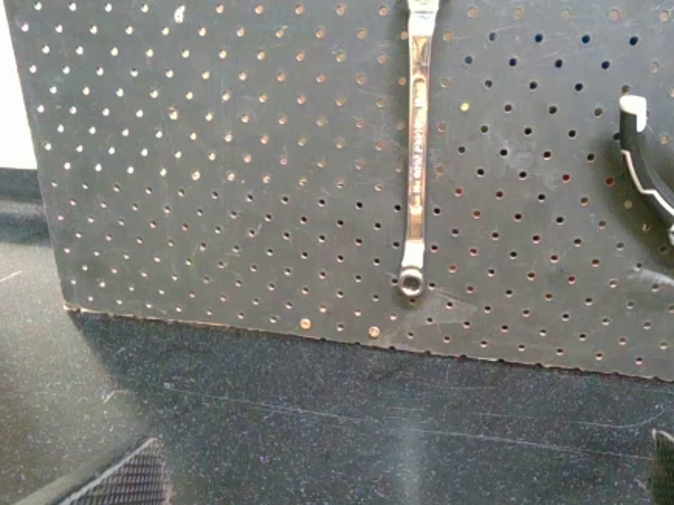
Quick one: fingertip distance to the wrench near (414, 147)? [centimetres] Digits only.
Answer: 24.5
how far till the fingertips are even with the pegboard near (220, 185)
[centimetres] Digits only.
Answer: 26.6
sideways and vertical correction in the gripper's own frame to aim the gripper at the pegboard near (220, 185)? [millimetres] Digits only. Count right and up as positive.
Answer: (-140, -23)
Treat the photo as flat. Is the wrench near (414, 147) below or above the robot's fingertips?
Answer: above
